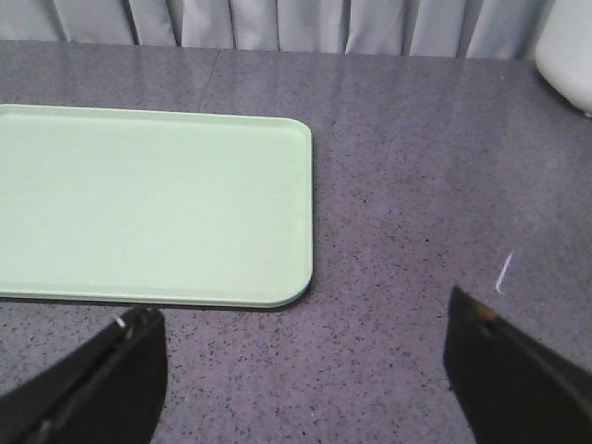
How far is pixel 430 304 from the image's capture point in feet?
1.122

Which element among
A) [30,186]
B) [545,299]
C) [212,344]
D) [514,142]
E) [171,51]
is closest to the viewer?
[212,344]

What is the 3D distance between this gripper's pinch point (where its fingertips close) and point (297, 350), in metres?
0.203

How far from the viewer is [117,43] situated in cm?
70.7

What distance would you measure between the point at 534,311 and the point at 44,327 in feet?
1.150

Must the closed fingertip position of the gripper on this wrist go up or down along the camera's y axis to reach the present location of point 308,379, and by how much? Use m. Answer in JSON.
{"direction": "down", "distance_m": 0.076}

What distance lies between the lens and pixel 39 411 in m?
0.070

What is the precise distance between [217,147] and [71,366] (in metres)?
0.413

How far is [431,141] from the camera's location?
0.514 metres

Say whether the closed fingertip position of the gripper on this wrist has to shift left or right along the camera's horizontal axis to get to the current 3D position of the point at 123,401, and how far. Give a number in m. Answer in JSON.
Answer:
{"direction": "left", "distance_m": 0.037}

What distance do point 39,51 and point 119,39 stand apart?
115 mm

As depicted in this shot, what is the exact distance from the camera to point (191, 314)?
12.89 inches

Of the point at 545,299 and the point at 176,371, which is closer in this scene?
the point at 176,371

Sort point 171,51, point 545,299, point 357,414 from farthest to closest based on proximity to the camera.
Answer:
1. point 171,51
2. point 545,299
3. point 357,414

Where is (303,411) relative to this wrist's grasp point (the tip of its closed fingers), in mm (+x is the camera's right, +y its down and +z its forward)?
(4, 90, 162)

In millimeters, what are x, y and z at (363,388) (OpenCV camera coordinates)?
(45, 112, 291)

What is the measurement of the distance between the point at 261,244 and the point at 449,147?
10.10 inches

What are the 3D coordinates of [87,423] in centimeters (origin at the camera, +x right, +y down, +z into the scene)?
(-3.5, 3.6, 7.9)

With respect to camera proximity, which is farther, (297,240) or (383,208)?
(383,208)

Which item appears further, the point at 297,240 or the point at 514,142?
the point at 514,142

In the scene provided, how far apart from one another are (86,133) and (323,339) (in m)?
0.344

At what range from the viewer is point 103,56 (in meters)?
0.643

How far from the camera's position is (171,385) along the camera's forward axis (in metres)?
0.288

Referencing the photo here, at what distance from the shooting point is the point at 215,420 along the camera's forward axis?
273 millimetres

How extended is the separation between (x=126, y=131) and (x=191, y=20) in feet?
0.894

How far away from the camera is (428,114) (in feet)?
1.844

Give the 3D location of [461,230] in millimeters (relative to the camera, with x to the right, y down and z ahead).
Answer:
(149, 17, 405)
